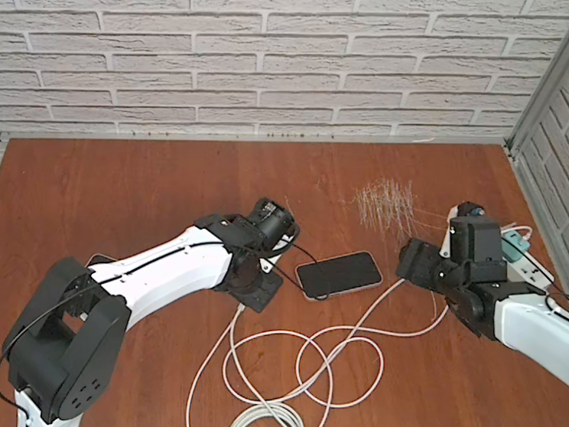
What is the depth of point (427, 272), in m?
0.849
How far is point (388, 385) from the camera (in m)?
0.888
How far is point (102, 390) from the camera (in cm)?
54.0
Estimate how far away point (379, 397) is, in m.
0.877
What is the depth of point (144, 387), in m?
0.881
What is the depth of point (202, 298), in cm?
98.1
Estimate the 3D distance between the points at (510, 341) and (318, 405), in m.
0.331
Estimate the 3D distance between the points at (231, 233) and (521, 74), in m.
0.803
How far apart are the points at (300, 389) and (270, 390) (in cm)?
4.8
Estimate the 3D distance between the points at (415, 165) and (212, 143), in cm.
44.2
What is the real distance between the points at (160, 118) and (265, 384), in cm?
61.9
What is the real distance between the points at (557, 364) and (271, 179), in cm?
68.6
